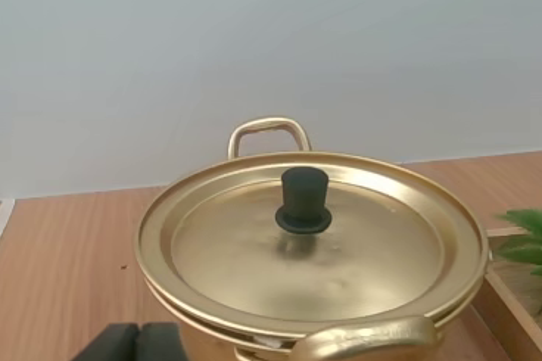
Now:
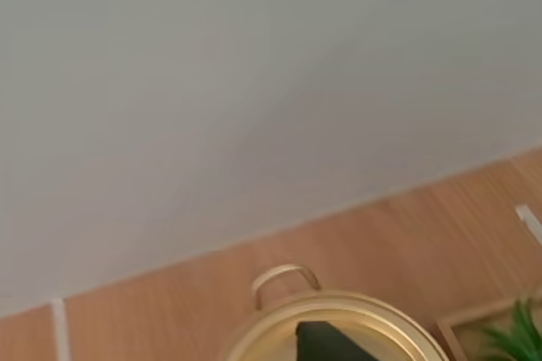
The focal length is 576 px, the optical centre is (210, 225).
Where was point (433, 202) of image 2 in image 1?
[456, 172]
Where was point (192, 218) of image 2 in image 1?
[182, 119]
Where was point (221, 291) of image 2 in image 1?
hidden
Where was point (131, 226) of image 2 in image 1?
[114, 105]
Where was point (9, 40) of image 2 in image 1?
out of view
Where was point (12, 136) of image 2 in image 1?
out of view
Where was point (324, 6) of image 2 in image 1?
out of view
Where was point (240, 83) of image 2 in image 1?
out of view
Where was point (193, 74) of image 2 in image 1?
out of view
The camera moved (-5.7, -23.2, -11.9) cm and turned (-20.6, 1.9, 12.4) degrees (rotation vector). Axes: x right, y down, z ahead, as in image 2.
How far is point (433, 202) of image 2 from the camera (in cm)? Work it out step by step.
Match in image 1: (456, 172)
Lens distortion: small
Without the rotation = (456, 172) rotated by (20.6, -1.9, -12.4) degrees = (420, -109)
Shift in y = -109 - 202 = -311 px
Pixels from centre = -109 - 225 = -334 px
Depth = (focal length * move down - pixels from centre * move ahead) / shift = (576 * (-23.2) - (-334) * (-11.9)) / (-311) = (-13363.2 - 3974.6) / (-311) = -17337.8 / (-311) = 55.7 cm
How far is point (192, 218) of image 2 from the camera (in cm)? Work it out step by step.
Match in image 1: (182, 119)
Lens distortion: small
Without the rotation = (182, 119) rotated by (20.6, -1.9, -12.4) degrees = (107, -108)
Shift in y = -108 - 218 = -326 px
Pixels from centre = -108 - 225 = -333 px
Depth = (focal length * move down - pixels from centre * move ahead) / shift = (576 * (-23.2) - (-333) * (-11.9)) / (-326) = (-13363.2 - 3962.7) / (-326) = -17325.9 / (-326) = 53.1 cm
